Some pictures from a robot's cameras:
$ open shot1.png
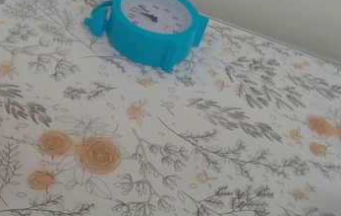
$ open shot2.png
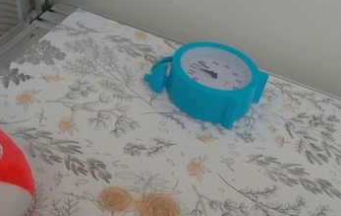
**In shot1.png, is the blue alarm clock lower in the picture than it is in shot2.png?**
no

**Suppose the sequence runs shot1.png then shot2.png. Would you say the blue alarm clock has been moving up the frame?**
no

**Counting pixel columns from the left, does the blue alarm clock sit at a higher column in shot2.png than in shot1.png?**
yes

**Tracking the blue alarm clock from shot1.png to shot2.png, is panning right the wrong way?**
no

